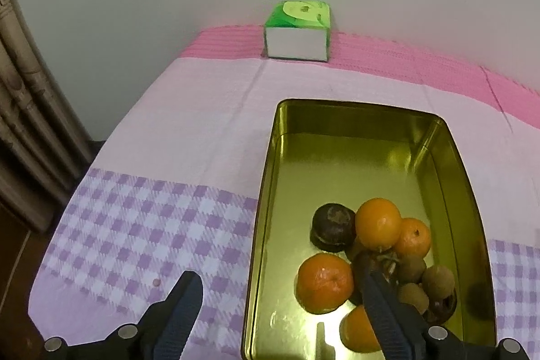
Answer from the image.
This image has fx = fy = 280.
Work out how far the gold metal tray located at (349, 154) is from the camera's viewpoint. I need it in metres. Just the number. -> 0.279
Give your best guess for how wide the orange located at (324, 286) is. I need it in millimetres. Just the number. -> 39
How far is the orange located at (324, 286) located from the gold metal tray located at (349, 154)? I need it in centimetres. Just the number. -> 15.2
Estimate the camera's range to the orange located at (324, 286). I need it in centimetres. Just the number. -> 17.8
